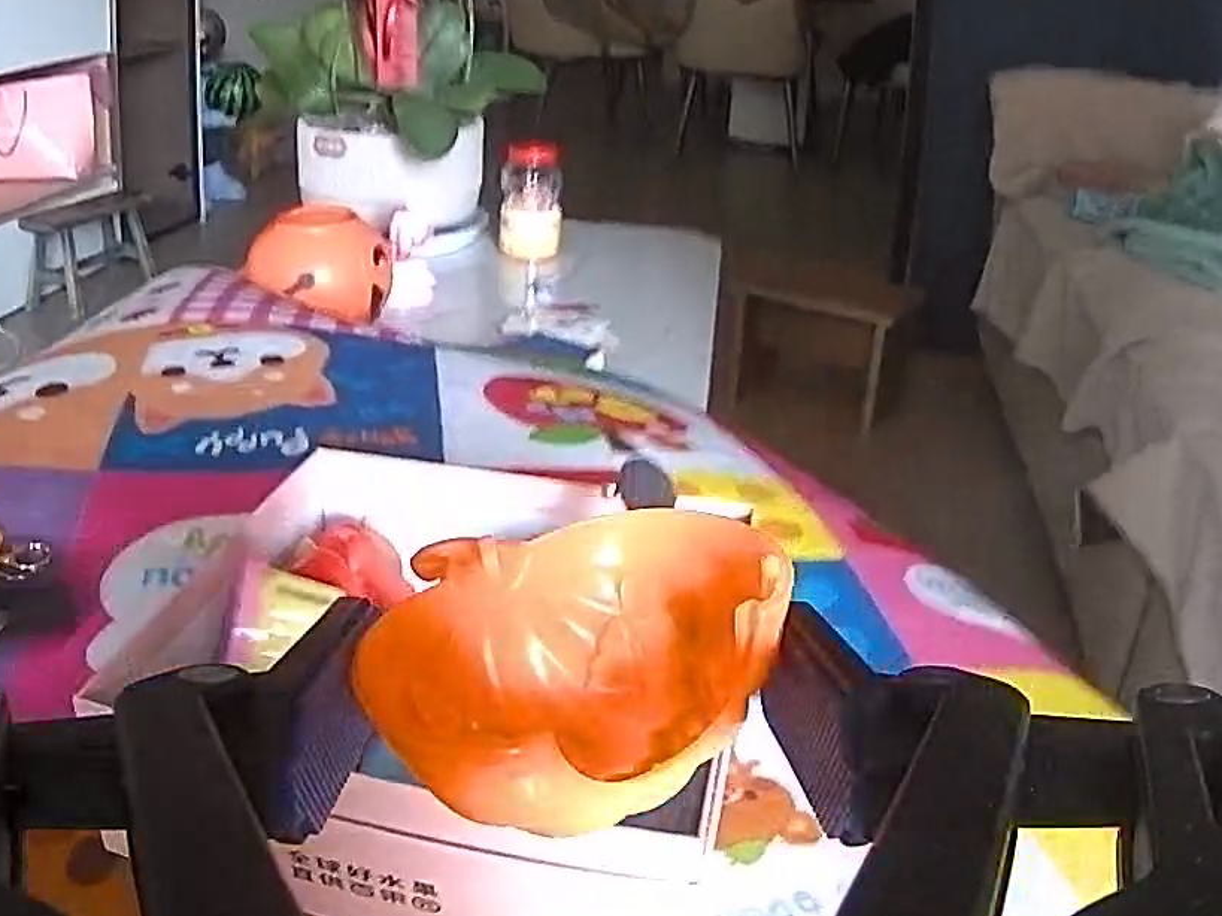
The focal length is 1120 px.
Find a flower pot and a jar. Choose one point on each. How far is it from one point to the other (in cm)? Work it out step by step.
Flower pot: pixel (358, 169), depth ≈ 137.3 cm
Jar: pixel (533, 169), depth ≈ 141.0 cm
Difference in the image plane ≈ 21.9 cm
Depth difference = 141.0 - 137.3 = 3.7 cm
Total distance = √(difference in the image plane² + depth difference²) = √(21.9² + 3.7²) = 22.2 cm
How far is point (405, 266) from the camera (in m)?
1.25
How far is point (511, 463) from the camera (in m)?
0.60
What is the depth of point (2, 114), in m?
2.38
